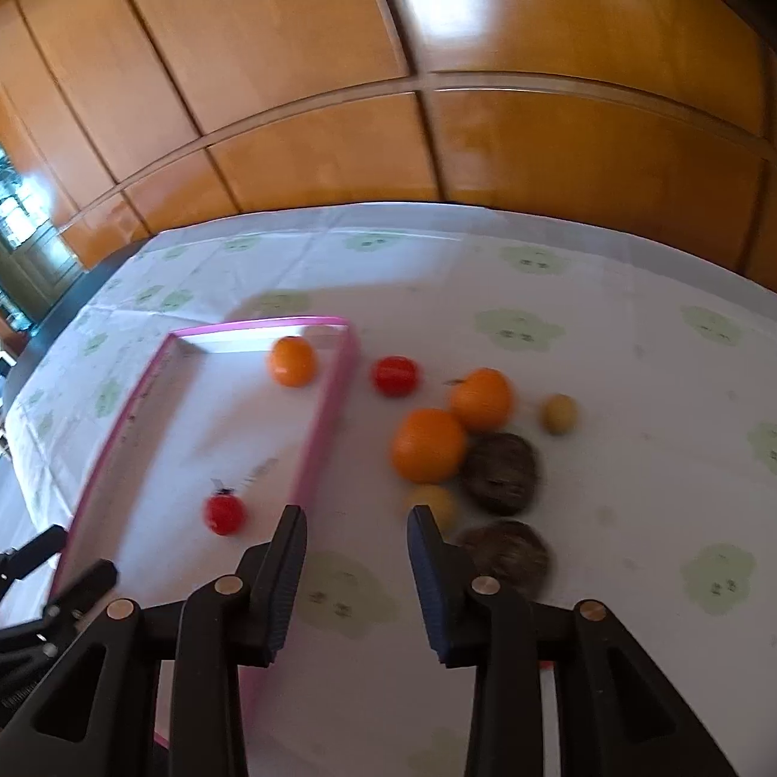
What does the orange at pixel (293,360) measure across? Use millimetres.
36 mm
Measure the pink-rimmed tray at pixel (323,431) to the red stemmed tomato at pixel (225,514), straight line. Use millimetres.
76 mm
